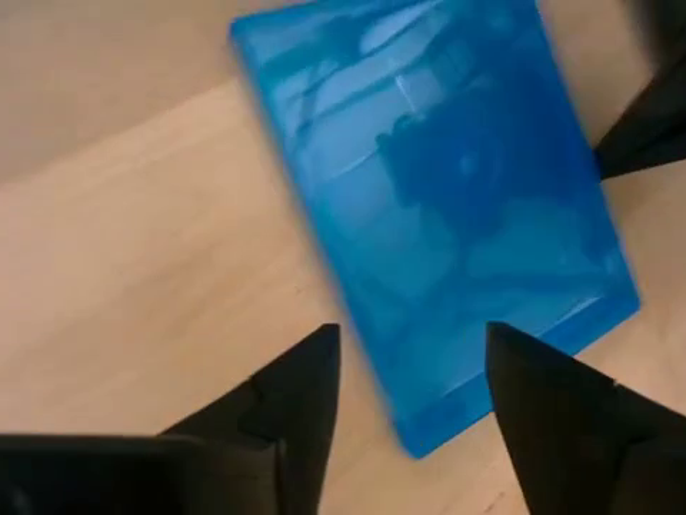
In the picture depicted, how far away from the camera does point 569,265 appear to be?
0.728ft

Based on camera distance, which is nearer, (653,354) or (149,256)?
(149,256)

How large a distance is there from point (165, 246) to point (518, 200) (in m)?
0.15

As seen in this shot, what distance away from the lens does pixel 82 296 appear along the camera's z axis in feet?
0.49

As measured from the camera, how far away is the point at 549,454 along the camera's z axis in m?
0.07

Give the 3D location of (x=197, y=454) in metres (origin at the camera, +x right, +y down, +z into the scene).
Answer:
(-0.012, 0.017, 0.039)

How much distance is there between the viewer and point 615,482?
0.185ft

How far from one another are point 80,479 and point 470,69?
0.702 ft

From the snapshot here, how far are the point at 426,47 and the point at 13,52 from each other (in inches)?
5.97

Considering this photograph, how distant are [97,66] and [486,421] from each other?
0.20 meters

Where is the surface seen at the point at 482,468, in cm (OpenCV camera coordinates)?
(6.1, 9.3, 20.0)

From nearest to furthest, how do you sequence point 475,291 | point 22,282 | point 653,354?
point 22,282 < point 475,291 < point 653,354

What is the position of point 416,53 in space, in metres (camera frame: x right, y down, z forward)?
(0.032, -0.087, 0.198)

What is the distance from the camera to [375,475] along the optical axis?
183mm

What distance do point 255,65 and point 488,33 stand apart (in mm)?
111

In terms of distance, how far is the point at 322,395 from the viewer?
0.269 ft

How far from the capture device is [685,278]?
0.25 meters

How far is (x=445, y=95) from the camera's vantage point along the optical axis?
20.2 cm

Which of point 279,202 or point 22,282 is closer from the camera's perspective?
point 22,282

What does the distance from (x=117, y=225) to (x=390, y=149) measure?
107 millimetres

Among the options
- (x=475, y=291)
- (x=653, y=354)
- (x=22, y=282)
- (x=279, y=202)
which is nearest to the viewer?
(x=22, y=282)

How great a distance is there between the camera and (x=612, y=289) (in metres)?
0.23

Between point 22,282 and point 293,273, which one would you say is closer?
point 22,282
